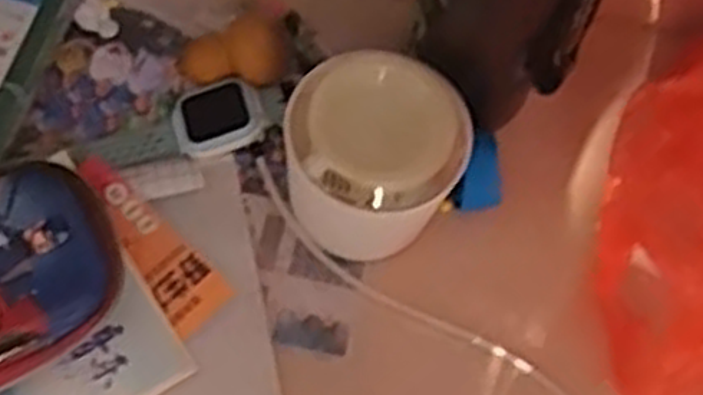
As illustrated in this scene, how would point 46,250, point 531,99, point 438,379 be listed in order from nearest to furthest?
point 46,250 → point 438,379 → point 531,99

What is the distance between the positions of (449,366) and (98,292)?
187 millimetres

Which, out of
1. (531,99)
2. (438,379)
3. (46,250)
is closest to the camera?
(46,250)

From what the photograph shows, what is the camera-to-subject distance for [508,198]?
601 mm

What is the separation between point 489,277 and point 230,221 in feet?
0.474

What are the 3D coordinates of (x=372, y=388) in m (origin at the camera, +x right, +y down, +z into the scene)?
(0.011, 0.099, 0.550)

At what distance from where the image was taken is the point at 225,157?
0.583 m

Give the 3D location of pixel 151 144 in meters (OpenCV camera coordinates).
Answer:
(-0.112, -0.030, 0.587)

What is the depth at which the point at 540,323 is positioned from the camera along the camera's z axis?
57.8cm

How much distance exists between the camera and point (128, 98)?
1.985 feet

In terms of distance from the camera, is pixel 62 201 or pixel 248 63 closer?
pixel 62 201

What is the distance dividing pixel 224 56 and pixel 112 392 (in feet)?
0.634

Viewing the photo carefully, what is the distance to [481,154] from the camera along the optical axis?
56.4 centimetres

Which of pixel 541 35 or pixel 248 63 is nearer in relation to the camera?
pixel 541 35

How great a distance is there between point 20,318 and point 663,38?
40.7cm

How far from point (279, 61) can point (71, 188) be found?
14.0cm

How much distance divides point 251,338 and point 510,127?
0.192 m

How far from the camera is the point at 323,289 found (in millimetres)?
570

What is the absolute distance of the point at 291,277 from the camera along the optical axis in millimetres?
569

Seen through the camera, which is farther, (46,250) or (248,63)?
(248,63)

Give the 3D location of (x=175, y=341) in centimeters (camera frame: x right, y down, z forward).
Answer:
(-8.9, 7.3, 53.0)

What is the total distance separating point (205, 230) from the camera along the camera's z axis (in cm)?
56.6

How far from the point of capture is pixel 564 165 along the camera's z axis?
61.3cm
